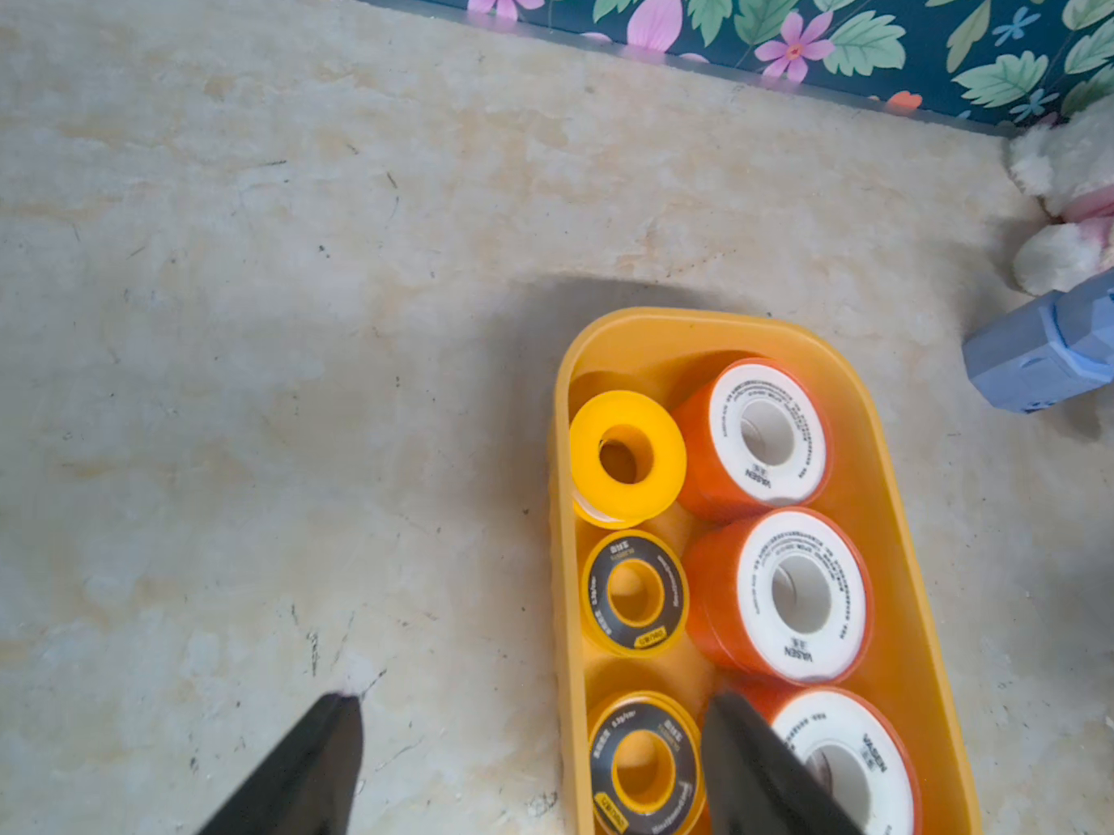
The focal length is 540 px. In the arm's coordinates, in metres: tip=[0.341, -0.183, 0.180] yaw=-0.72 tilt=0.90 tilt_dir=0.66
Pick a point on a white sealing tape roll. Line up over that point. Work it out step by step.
White sealing tape roll: pixel (833, 731)
Going straight down, the gripper lands at: (455, 686)
Offset right in the image: about 0.149 m
Offset up in the image: about -0.015 m
Image right, in the arm's axes = (cos(yaw), sin(yaw)) = (cos(-0.72), sin(-0.72)) = (0.752, -0.659)
Image up, in the arm's axes = (-sin(yaw), cos(yaw)) = (0.659, 0.752)
Move = offset right * image right + offset up * image up = 0.149 * (0.752, -0.659) + (-0.015) * (0.659, 0.752) = (0.102, -0.109) m
New position = tip + move = (0.341, -0.183) + (0.102, -0.109) = (0.443, -0.292) m
Length of the move = sqrt(0.102^2 + (-0.109)^2) = 0.149 m
Lined up already (within 0.02 m)? 0.149 >= 0.02, so no
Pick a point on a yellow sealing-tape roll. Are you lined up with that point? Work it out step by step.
Yellow sealing-tape roll: pixel (627, 438)
Going straight down, the gripper lands at: (455, 686)
Offset right in the image: about 0.073 m
Offset up in the image: about 0.104 m
Image right, in the arm's axes = (cos(yaw), sin(yaw)) = (cos(-0.72), sin(-0.72)) = (0.752, -0.659)
Image up, in the arm's axes = (-sin(yaw), cos(yaw)) = (0.659, 0.752)
Move = offset right * image right + offset up * image up = 0.073 * (0.752, -0.659) + 0.104 * (0.659, 0.752) = (0.123, 0.030) m
New position = tip + move = (0.341, -0.183) + (0.123, 0.030) = (0.464, -0.153) m
Length of the move = sqrt(0.123^2 + 0.030^2) = 0.127 m
Lined up (within 0.02 m)? 0.127 >= 0.02, so no
